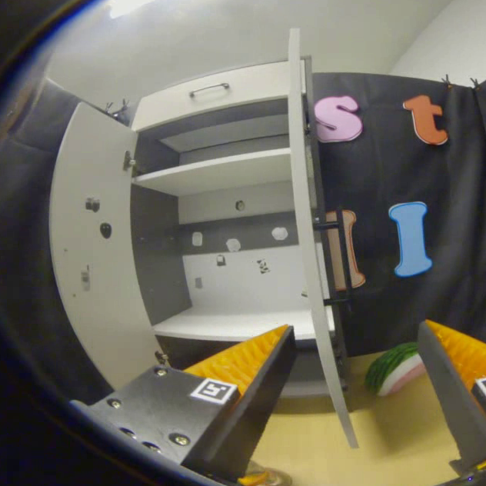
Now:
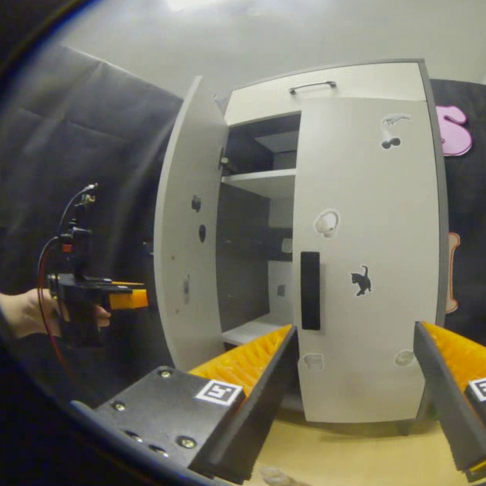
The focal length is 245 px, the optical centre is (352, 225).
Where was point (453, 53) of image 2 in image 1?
[362, 47]
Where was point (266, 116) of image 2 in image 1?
[169, 119]
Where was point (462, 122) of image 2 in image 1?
[354, 110]
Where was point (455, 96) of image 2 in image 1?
[350, 87]
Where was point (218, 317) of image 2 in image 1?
[144, 311]
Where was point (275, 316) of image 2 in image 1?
[199, 308]
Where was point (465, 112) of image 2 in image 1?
[358, 101]
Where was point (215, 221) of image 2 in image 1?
[129, 221]
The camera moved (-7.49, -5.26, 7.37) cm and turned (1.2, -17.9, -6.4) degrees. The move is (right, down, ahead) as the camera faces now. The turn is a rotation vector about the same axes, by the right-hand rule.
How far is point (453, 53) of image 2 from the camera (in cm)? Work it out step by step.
Match in image 1: (362, 47)
Lens distortion: too large to triangulate
Depth by eye ≈ 158.1 cm
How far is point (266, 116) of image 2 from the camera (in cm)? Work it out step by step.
Match in image 1: (169, 119)
Lens distortion: too large to triangulate
Depth by eye ≈ 50.5 cm
